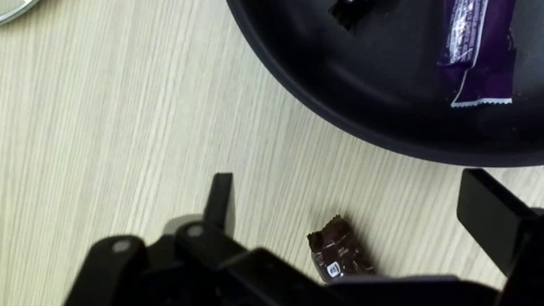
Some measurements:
1. is the brown-wrapped candy bar at x=342, y=255 behind the spot at x=162, y=194 depth-wise
Write 1 for yes and 0 for no.
0
2. is the spot at x=39, y=178 behind the spot at x=217, y=120 depth-wise
Write 1 for yes and 0 for no.
1
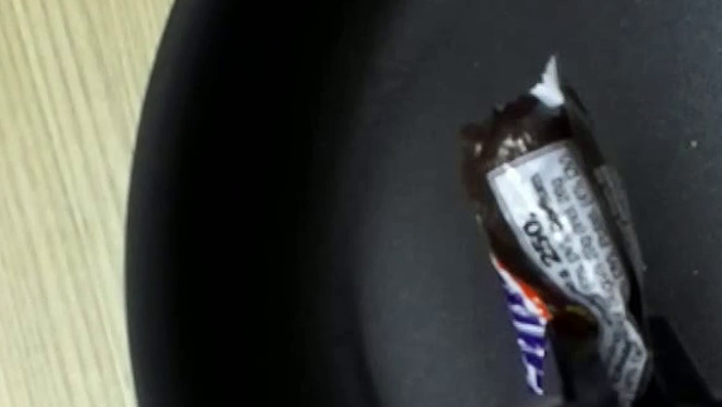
3. is the gripped candy bar at x=561, y=216 behind the spot at x=173, y=350 depth-wise
Write 1 for yes and 0 for no.
0
4. is the spot at x=102, y=372 behind the spot at x=707, y=110 depth-wise
Write 1 for yes and 0 for no.
1
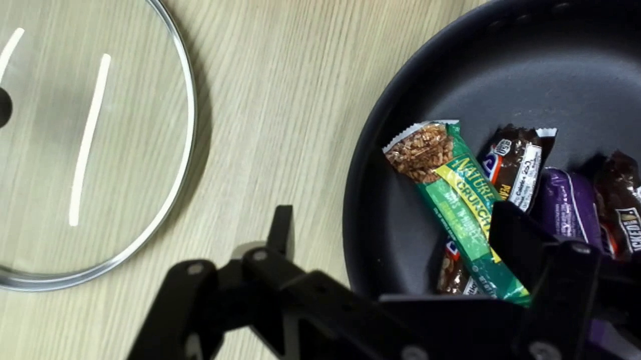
5. is the brown bar at x=518, y=165 behind the spot at x=291, y=57 depth-wise
Write 1 for yes and 0 for no.
0
